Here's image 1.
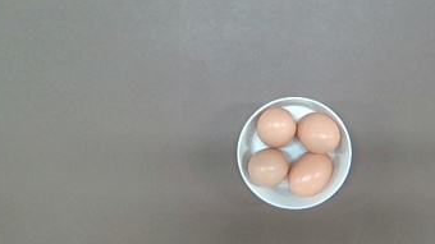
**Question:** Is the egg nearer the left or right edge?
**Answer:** right

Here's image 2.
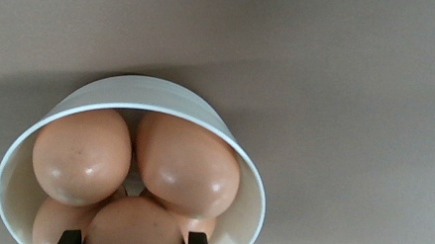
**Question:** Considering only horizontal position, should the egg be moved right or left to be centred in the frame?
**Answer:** right

